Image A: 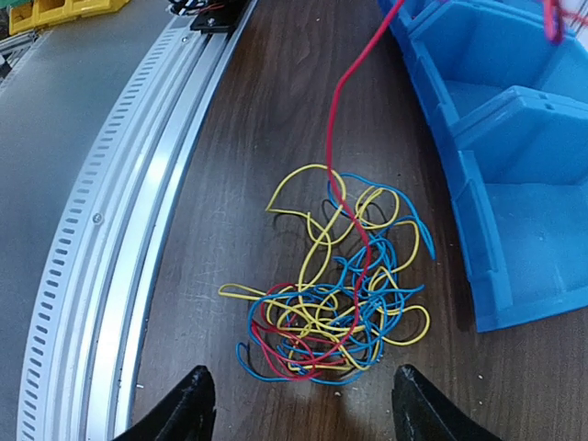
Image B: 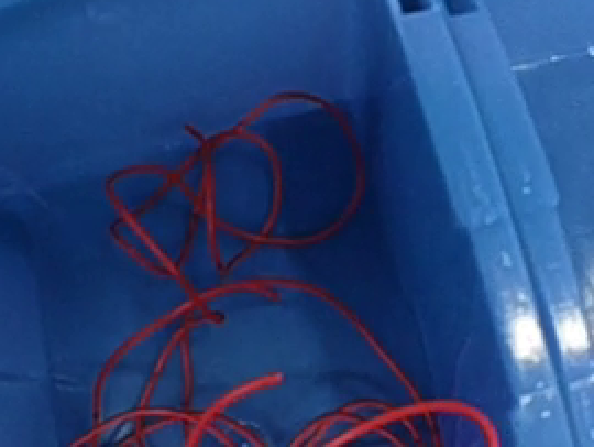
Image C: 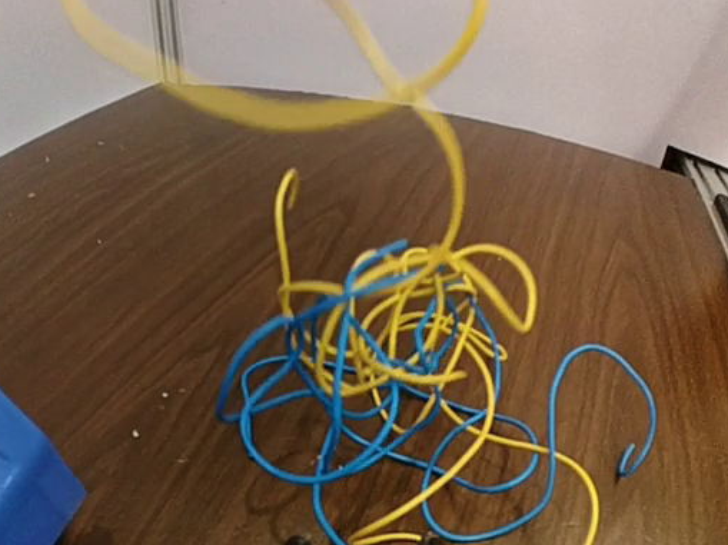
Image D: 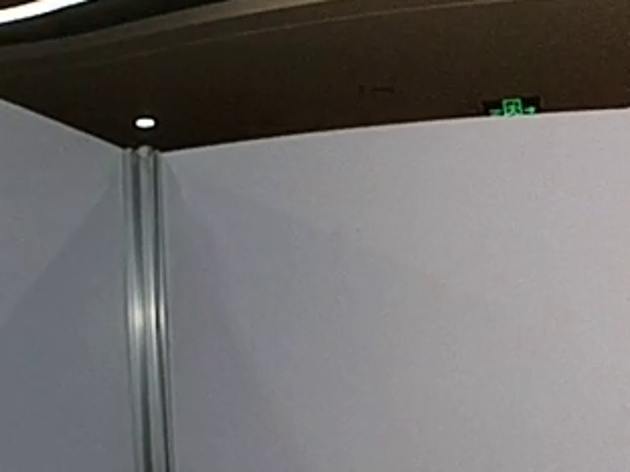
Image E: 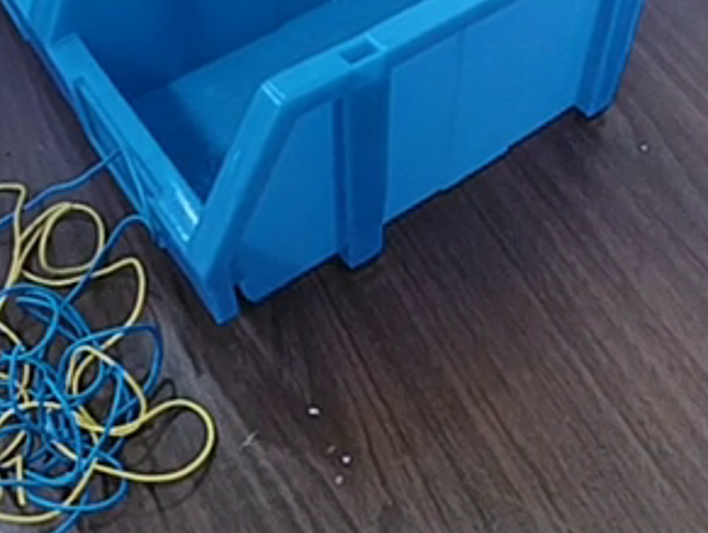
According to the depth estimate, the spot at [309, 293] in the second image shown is 0.253 metres from the camera.
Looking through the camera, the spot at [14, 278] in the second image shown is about 0.236 metres away.
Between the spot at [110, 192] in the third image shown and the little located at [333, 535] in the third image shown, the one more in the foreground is the little located at [333, 535] in the third image shown.
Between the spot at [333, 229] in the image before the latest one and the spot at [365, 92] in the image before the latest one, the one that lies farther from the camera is the spot at [365, 92] in the image before the latest one.
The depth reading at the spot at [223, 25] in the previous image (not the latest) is 2.591 metres.
